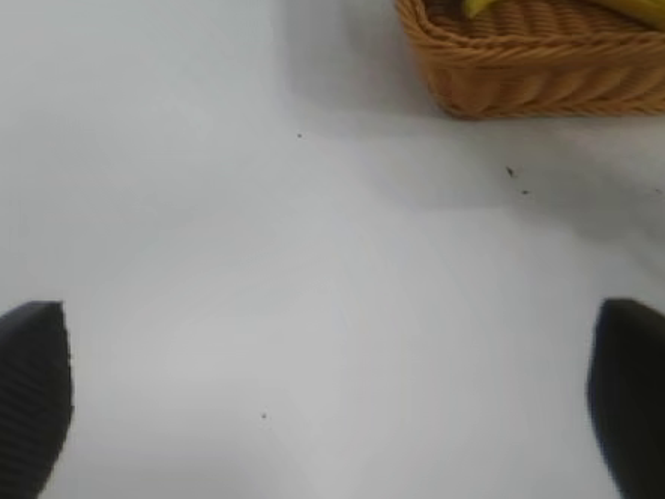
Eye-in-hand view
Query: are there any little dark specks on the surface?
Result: yes, there are a few small dark specks scattered on it.
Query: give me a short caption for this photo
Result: a brown woven basket with something yellow in it sits at the edge of a mostly bare white surface.
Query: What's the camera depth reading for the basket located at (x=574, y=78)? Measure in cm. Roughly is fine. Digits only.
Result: 43
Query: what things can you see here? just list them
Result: woven basket, yellow items inside it, white surface, dark specks, two dark gripper fingers
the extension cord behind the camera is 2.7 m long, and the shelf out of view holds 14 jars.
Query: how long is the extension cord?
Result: 2.7 m
